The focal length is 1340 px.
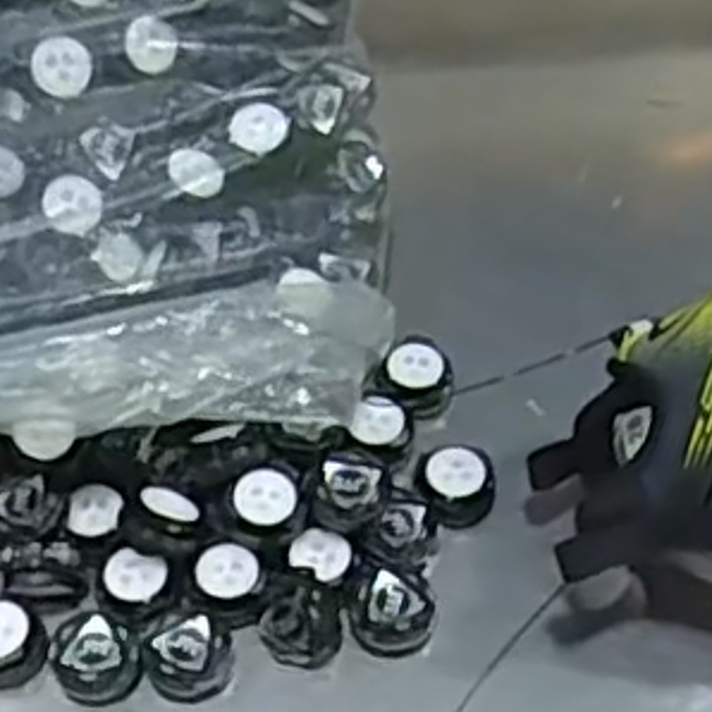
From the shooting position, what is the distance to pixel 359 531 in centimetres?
43.9

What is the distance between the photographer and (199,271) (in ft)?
1.504

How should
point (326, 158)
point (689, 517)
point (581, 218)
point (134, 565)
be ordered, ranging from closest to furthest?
point (689, 517)
point (134, 565)
point (326, 158)
point (581, 218)

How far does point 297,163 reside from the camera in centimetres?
48.4

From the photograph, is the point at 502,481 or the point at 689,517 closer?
the point at 689,517

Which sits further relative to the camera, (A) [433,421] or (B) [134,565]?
(A) [433,421]

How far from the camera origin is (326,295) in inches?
18.35

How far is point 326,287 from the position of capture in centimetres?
46.9

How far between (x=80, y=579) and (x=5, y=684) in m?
0.040

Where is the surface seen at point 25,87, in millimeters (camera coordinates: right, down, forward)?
(-111, -90, 461)

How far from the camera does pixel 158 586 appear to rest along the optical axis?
428 millimetres

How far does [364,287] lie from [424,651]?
131 mm

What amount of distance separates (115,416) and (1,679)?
0.090m

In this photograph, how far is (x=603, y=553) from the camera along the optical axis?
0.394 meters

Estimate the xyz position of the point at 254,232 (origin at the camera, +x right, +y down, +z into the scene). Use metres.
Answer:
(-0.035, -0.042, 0.470)

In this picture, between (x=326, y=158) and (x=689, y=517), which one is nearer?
(x=689, y=517)

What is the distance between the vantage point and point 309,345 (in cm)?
44.8

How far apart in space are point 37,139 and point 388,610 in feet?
0.646

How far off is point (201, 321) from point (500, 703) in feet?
0.520

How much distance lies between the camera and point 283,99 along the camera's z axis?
484 millimetres

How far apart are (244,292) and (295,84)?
0.082 meters

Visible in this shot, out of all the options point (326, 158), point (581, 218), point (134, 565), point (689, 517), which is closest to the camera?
point (689, 517)

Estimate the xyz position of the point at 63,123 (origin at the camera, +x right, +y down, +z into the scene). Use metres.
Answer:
(-0.099, -0.078, 0.464)
